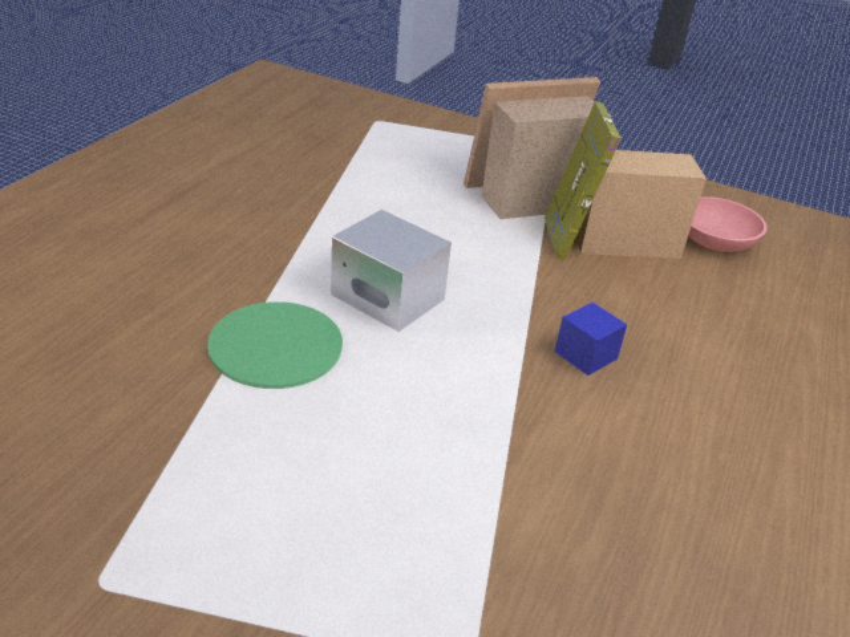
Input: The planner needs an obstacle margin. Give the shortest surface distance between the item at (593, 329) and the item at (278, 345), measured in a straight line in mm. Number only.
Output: 165
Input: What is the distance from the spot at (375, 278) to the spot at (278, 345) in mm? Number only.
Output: 90
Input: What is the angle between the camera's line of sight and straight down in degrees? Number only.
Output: 53
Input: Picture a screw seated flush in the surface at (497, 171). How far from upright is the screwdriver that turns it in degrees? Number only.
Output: 90
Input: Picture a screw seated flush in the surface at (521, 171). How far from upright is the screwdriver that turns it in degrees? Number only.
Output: 90
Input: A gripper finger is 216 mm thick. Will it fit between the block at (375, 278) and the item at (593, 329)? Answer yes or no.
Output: No.
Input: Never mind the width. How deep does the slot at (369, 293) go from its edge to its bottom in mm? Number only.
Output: 8
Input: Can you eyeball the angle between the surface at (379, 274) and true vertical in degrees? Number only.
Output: 0
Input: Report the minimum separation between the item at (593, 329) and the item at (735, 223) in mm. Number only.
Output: 188
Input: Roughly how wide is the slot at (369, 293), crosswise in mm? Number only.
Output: 17
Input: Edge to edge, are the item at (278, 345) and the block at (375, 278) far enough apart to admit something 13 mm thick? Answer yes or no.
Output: Yes.
